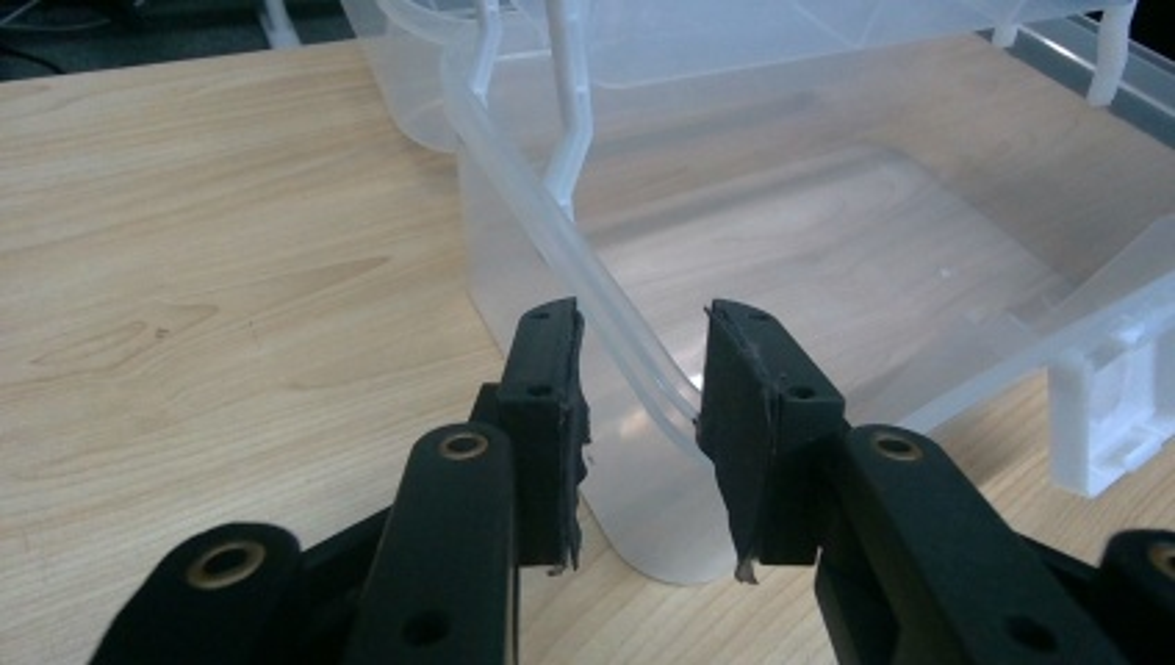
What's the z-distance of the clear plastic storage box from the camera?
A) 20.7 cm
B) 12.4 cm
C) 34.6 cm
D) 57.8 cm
C
